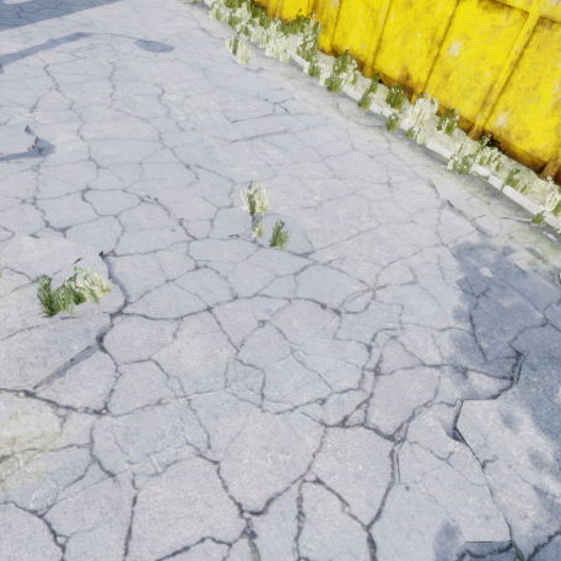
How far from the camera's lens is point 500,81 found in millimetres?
7923

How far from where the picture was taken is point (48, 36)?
8.70 m

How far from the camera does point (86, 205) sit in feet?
15.7

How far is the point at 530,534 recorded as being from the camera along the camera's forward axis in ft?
9.20

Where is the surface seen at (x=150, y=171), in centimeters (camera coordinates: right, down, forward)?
(-178, -149, 556)

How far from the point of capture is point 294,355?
3.67 meters

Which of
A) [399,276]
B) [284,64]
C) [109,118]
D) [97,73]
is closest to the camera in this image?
[399,276]

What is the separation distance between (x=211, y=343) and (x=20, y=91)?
5885mm

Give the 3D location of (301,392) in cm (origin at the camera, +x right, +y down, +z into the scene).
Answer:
(19, 98, 340)

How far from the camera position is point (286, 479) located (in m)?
2.85

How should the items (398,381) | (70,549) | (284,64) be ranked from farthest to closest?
1. (284,64)
2. (398,381)
3. (70,549)

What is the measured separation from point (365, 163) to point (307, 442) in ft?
17.1

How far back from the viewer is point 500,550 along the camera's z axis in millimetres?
2696

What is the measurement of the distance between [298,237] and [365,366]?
6.50 ft

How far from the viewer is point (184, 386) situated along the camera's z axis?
3271 mm

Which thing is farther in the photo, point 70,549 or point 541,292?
point 541,292

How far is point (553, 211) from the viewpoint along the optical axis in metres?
6.76

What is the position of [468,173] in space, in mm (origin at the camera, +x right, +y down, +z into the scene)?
(3451, -1939, 7113)

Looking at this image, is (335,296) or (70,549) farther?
(335,296)

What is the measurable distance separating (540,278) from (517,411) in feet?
8.37

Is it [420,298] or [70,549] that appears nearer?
[70,549]

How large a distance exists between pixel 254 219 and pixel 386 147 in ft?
12.7

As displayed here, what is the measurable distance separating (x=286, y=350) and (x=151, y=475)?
153 cm
